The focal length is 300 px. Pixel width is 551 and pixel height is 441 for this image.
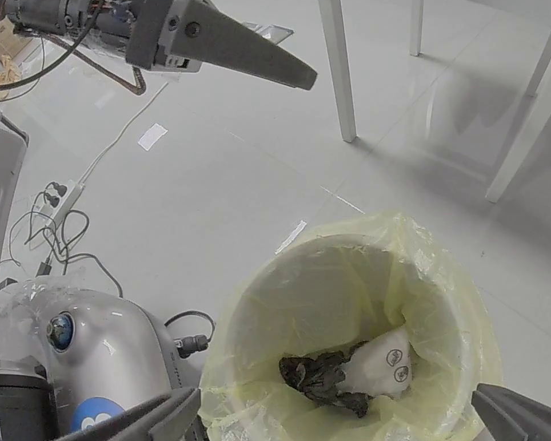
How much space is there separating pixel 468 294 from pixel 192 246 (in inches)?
21.76

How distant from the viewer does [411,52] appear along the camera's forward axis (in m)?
0.721

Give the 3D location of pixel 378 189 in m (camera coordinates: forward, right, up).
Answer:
(0.564, 0.201, 0.064)

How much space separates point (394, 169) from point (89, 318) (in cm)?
57.5

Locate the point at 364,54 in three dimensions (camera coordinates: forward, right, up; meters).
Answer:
(0.779, 0.240, 0.489)

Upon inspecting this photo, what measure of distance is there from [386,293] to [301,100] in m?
0.603

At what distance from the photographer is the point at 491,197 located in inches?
18.26

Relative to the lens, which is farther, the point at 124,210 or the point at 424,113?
the point at 124,210

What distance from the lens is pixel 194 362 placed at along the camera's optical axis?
0.509m

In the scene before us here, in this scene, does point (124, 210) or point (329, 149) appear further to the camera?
point (124, 210)

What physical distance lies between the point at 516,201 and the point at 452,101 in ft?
0.982

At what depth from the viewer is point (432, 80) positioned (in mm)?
659

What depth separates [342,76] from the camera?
0.496 meters

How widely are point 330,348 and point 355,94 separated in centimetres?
61.7

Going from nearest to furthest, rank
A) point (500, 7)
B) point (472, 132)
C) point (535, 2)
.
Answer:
point (535, 2) < point (500, 7) < point (472, 132)

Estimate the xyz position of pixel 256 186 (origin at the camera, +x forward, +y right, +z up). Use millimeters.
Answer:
(663, -43, 76)

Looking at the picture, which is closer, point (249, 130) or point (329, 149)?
point (329, 149)

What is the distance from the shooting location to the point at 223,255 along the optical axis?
60.8 cm

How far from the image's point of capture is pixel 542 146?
0.485m

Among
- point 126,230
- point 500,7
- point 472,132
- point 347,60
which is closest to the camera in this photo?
point 500,7

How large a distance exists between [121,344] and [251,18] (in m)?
1.217

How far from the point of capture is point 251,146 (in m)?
0.727

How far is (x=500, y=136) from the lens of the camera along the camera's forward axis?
20.79 inches
